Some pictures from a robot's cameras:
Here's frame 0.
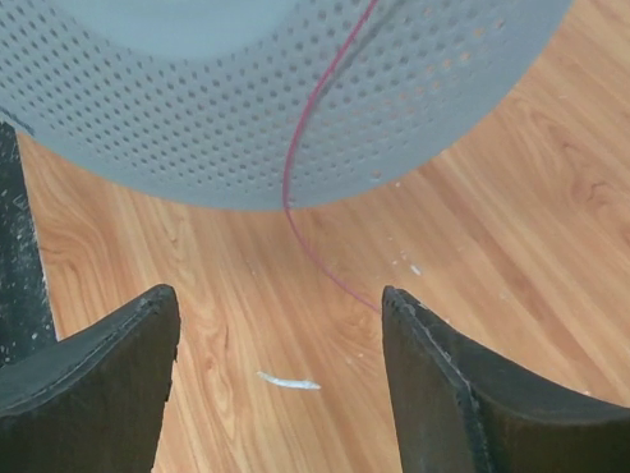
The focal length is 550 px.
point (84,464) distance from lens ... 0.084 meters
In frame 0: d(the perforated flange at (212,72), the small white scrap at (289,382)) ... 0.193 meters
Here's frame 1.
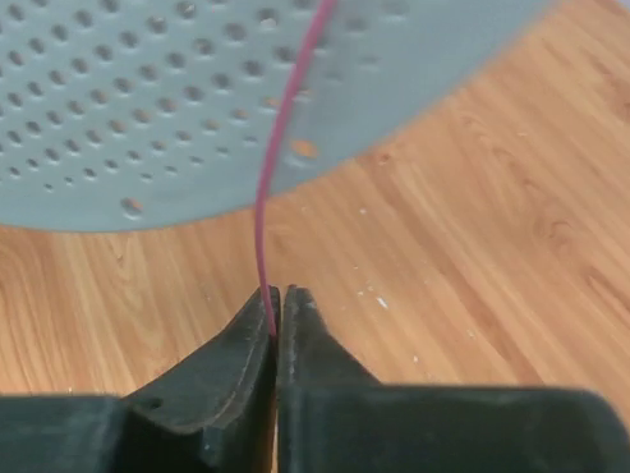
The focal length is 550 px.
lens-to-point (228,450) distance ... 0.058 meters
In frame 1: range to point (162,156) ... 0.079 meters
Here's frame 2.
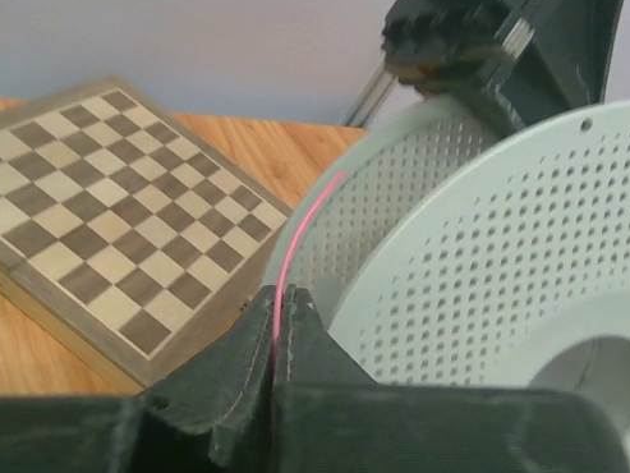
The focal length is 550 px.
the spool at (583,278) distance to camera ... 0.156 meters
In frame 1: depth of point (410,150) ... 0.413 meters
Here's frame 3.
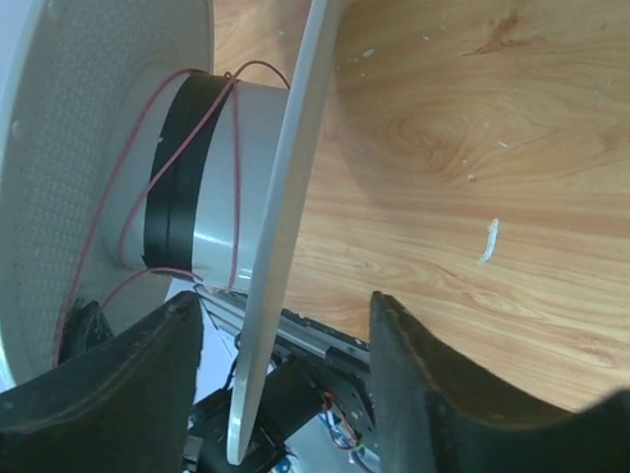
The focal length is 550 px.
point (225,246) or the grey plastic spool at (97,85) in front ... the grey plastic spool at (97,85)
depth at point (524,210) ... 0.234 meters
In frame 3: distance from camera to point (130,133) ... 0.175 meters
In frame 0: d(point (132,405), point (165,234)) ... 0.254 meters
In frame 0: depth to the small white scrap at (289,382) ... 0.296 meters
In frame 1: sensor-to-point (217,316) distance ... 0.298 meters
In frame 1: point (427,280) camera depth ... 0.339 meters
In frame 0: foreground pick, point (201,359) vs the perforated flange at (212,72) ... the perforated flange at (212,72)
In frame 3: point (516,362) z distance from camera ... 0.295 meters
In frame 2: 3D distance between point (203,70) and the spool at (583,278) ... 0.630 meters
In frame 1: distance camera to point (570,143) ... 0.456 meters
